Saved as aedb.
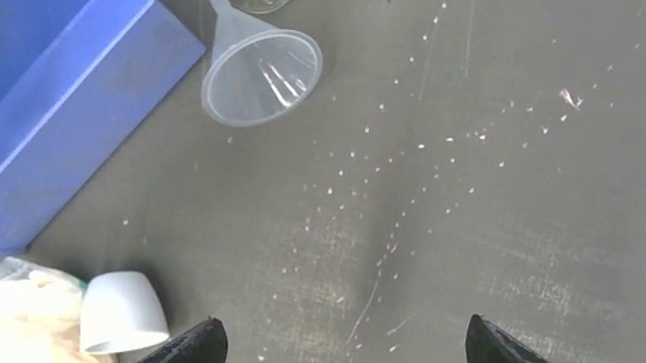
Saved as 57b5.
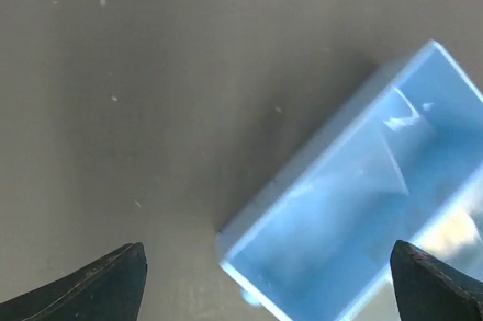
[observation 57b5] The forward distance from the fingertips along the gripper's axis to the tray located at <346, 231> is 10.1 centimetres.
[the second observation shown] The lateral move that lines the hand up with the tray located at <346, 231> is 5.8 centimetres right.
